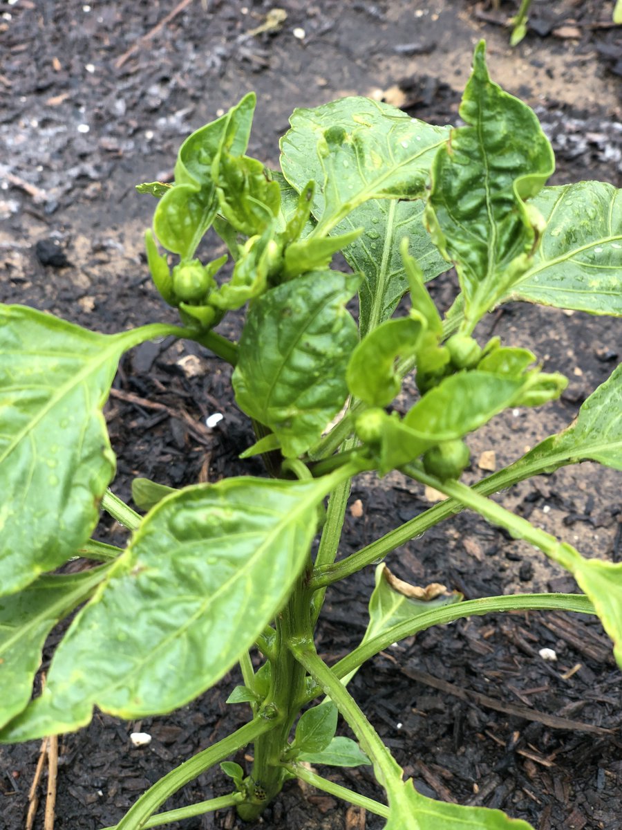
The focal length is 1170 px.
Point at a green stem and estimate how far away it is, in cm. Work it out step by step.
Location: (459, 613)
Edges: (309, 693), (583, 596)
Apparent span = √((583 − 309)² + (693 − 596)²) = 291 px
Actual span ≈ 7.9 cm
Distance from the camera = focal length × actual span ÷ apparent span = 1170 × 7.9 ÷ 291 = 31.8 cm
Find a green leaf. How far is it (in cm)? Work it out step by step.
Location: (488, 191)
Edges: (470, 328), (482, 44)
Apparent span = √((482 − 470)² + (328 − 44)²) = 284 px
Actual span ≈ 7.0 cm
Distance from the camera = focal length × actual span ÷ apparent span = 1170 × 7.0 ÷ 284 = 28.8 cm
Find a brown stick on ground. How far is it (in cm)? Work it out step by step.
Location: (501, 705)
Edges: (383, 652), (610, 734)
Apparent span = √((610 − 383)² + (734 − 652)²) = 241 px
Actual span ≈ 8.6 cm
Distance from the camera = focal length × actual span ÷ apparent span = 1170 × 8.6 ÷ 241 = 41.8 cm
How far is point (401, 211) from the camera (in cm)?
34.8
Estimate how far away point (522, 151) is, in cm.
28.6
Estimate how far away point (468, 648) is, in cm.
43.8
